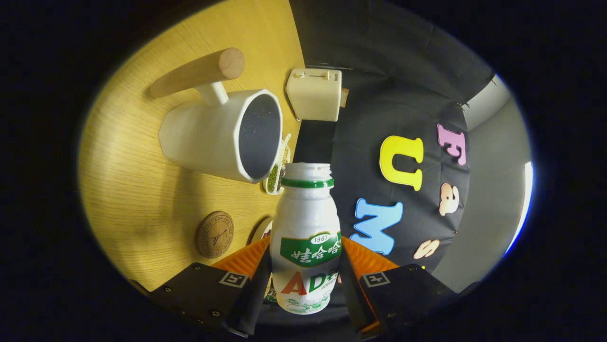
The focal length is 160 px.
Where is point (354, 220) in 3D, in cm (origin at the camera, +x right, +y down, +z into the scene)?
(22.5, 23.5, 68.7)

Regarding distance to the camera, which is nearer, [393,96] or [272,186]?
[272,186]

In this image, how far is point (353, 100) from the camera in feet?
2.236

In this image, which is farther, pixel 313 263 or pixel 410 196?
pixel 410 196

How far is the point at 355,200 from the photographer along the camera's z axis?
2.247ft

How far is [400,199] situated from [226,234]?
29.17 inches

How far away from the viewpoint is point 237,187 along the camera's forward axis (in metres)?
0.261

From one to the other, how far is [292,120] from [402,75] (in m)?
0.759

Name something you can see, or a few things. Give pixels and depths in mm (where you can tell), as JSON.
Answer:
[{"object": "round cork coaster", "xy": [215, 234], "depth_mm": 183}, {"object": "tabletop", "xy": [137, 190]}, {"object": "wooden handle", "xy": [199, 71]}, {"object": "cream toaster-looking box", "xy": [314, 93], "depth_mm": 351}, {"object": "white cup", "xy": [223, 135]}, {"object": "bottle", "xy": [307, 237], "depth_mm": 90}]

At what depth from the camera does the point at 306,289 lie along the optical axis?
92mm

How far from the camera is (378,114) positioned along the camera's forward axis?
0.667 metres

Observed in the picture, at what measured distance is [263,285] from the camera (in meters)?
0.082

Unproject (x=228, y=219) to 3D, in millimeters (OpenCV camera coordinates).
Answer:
(-125, 77, 218)

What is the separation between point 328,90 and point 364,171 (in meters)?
0.461

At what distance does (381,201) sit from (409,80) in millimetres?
836

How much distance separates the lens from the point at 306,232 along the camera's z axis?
9.1 centimetres

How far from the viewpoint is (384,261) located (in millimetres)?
87

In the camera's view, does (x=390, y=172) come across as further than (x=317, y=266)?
Yes
